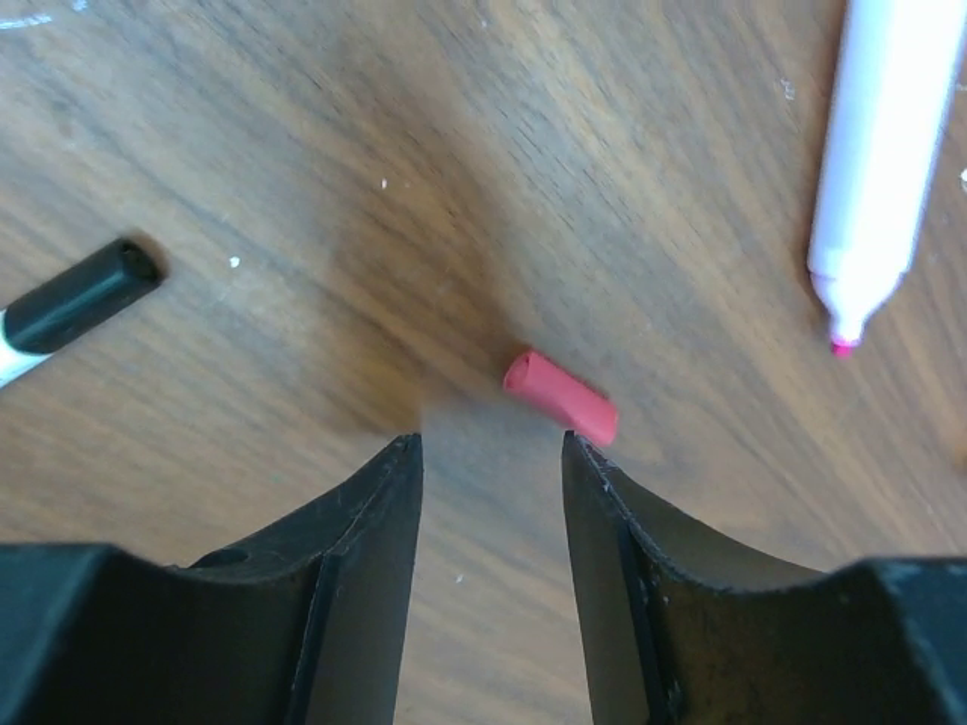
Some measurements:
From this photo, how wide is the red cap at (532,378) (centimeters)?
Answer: 1.2 centimeters.
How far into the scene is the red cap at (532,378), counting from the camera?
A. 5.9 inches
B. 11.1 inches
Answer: A. 5.9 inches
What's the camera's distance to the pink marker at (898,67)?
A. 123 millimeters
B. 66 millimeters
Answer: A. 123 millimeters
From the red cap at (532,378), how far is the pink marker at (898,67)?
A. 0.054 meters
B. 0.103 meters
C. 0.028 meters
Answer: B. 0.103 meters
